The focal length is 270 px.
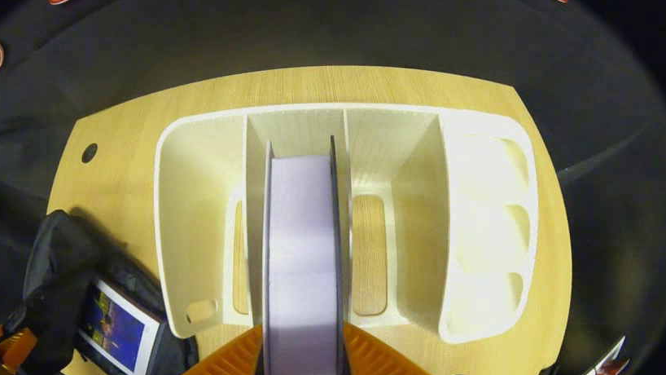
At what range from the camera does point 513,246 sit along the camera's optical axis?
19.0 cm

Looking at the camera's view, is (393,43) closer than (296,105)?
No

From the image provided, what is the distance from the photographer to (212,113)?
197 mm

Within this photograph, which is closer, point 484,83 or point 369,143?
point 369,143

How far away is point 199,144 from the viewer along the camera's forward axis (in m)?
0.229

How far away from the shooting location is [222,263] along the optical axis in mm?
320

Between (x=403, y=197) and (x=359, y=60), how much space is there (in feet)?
0.987

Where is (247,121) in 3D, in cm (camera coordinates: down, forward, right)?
(-6.4, 20.0, -6.8)

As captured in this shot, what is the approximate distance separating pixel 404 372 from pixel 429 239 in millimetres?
163

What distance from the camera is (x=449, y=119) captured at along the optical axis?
20.3 cm

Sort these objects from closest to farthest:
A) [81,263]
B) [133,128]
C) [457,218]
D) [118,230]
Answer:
[457,218], [81,263], [118,230], [133,128]

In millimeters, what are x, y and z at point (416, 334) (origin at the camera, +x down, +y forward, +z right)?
(217, 288, 122)

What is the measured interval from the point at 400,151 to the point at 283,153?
0.398 feet

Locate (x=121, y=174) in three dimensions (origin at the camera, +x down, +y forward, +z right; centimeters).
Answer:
(-4.4, 37.7, -39.5)

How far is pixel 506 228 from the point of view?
195 mm

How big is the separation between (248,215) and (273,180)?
69 millimetres

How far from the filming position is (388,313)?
0.980 ft

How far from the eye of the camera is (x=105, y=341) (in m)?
0.226

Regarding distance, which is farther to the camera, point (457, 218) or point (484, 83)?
point (484, 83)

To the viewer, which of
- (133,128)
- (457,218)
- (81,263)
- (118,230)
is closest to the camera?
(457,218)

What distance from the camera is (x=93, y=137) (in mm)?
412

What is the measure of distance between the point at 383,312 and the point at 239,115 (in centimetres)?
30.7

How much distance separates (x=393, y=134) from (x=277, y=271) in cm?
17.8
